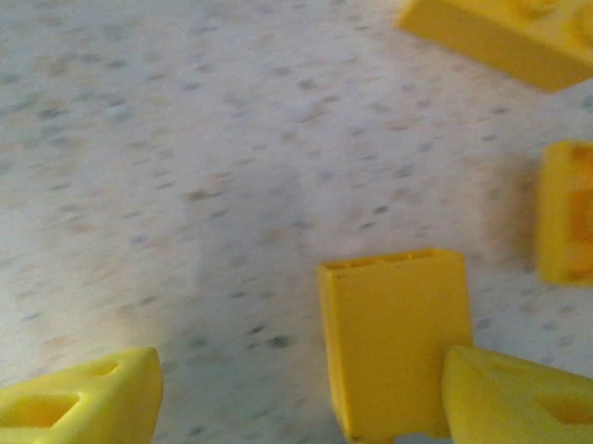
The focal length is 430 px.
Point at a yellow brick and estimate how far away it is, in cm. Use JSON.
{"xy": [394, 342], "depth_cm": 9.3}
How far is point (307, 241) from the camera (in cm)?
10.6
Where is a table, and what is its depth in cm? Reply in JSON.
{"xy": [162, 109], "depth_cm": 10.2}
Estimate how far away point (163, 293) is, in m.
0.10
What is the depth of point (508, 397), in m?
0.07
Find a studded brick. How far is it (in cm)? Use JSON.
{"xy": [520, 5], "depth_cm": 9.2}
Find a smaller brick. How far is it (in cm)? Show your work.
Location: (591, 212)
Edge pixels: (587, 142), (587, 284)
Span in the image = 284 - 142 = 142 px
True span ≈ 3.1 cm
Depth = focal length · true span / span in the image = 430 · 3.1 / 142 = 9.4 cm
